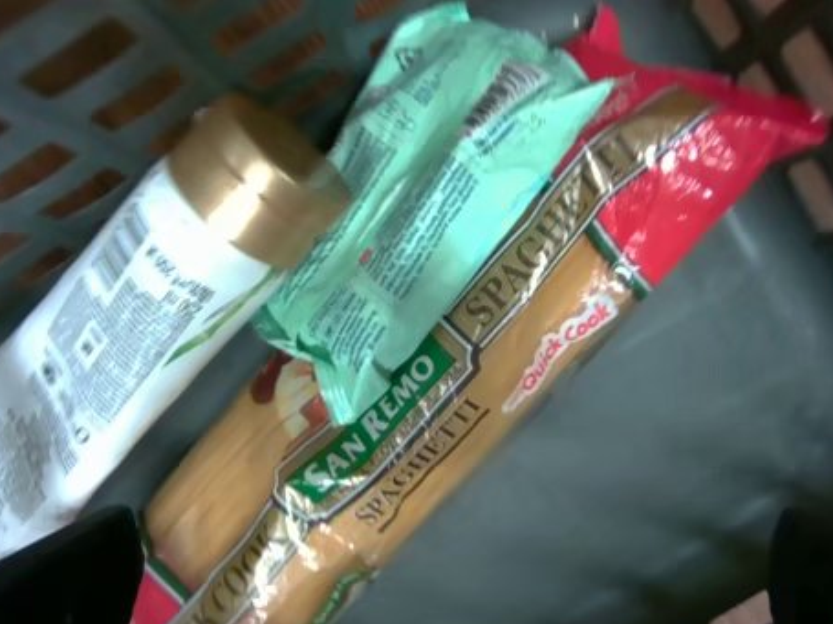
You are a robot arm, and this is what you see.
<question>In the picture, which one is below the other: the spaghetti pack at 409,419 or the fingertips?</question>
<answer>the fingertips</answer>
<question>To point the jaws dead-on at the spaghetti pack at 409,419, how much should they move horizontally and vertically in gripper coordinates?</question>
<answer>left by 10 millimetres; down by 33 millimetres</answer>
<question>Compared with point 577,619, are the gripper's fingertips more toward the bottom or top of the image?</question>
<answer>top</answer>
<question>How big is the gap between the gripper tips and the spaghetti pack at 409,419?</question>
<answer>89 millimetres</answer>
